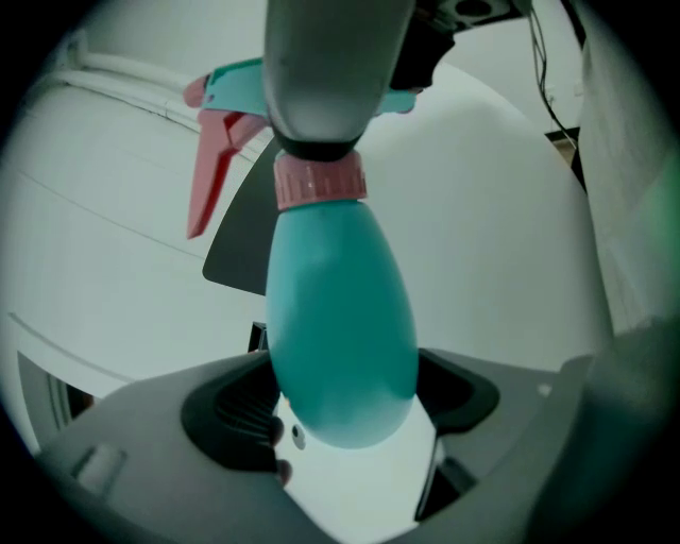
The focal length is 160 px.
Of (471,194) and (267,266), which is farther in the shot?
(267,266)

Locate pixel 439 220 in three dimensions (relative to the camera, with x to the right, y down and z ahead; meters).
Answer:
(0.164, -0.086, 0.241)

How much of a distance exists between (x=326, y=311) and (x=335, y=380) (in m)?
0.026

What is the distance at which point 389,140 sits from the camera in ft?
1.533

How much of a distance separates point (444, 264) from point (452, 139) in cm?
34.2

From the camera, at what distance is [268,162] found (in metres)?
0.380

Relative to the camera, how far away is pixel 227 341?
0.468 meters

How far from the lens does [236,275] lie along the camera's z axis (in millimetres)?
324

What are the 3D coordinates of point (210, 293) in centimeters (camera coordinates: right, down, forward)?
(-44.6, 7.7, 45.3)

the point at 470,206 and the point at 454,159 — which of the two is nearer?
the point at 470,206

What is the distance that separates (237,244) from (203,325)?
33.8 cm

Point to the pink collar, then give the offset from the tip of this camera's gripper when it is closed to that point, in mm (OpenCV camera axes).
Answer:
[320,184], offset (-16, -84, -59)

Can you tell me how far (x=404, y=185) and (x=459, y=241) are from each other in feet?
0.655

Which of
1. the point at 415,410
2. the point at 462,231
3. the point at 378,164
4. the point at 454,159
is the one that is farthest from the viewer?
the point at 378,164

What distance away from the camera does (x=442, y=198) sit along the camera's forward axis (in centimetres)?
25.1

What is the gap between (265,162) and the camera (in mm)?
373

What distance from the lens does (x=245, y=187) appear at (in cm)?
34.0

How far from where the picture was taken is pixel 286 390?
59mm
